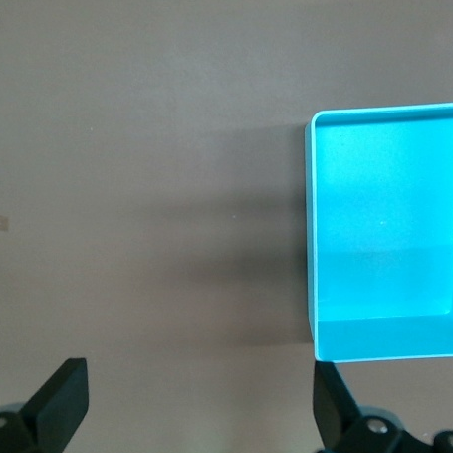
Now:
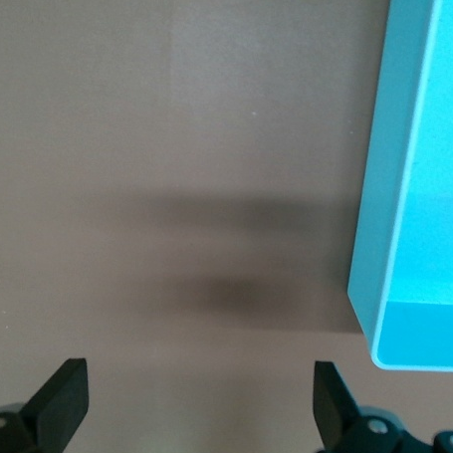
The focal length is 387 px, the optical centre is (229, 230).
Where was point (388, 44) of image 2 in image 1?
[301, 173]
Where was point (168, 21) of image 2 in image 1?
[173, 173]
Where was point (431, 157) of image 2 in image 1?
[342, 230]
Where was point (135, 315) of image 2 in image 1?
[171, 345]
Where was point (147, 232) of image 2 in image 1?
[173, 294]
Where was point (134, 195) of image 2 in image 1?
[163, 273]
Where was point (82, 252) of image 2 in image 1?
[134, 310]
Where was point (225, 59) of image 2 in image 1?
[208, 189]
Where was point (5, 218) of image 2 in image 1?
[86, 294]
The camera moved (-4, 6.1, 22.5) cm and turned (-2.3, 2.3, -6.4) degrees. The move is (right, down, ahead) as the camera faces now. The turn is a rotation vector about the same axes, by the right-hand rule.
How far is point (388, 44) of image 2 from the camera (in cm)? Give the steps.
Same point in image 1: (301, 173)
Lens distortion: small
With the camera's turn undone = (301, 173) rotated by (2.3, -2.3, 6.4) degrees = (292, 165)
Parallax in y = 165 - 44 = 121 px
Pixels from centre = 165 - 230 = -65 px
Depth = (focal length * move down - pixels from centre * move ahead) / parallax = (387 * 6.1 - (-65) * 22.5) / 121 = (2360.7 - (-1462.5)) / 121 = 3823.2 / 121 = 31.6 cm
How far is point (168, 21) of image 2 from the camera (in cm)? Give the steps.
Same point in image 1: (173, 173)
Lens distortion: small
With the camera's turn undone = (173, 173) rotated by (2.3, -2.3, 6.4) degrees = (164, 150)
Parallax in y = 150 - 21 = 129 px
Pixels from centre = 150 - 230 = -80 px
Depth = (focal length * move down - pixels from centre * move ahead) / parallax = (387 * 6.1 - (-80) * 22.5) / 129 = (2360.7 - (-1800)) / 129 = 4160.7 / 129 = 32.3 cm
